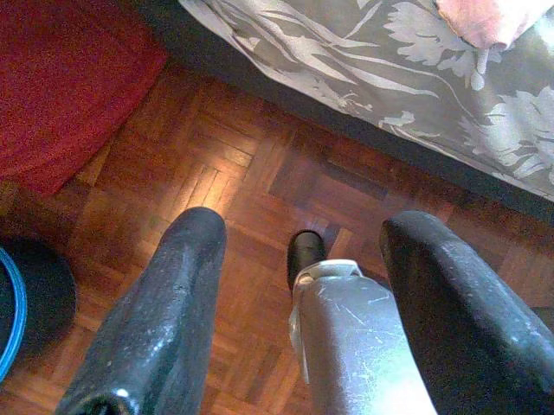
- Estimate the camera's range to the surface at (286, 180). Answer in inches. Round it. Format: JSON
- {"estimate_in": 26}
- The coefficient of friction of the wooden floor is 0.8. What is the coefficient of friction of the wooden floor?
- 0.8
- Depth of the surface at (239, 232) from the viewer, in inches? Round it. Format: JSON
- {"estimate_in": 26}
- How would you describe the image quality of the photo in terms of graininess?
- Noticeably grainy
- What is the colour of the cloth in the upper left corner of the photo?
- Red
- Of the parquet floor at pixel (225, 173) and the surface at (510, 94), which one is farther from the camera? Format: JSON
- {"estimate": "parquet floor at pixel (225, 173)"}
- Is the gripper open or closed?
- The gripper is open.
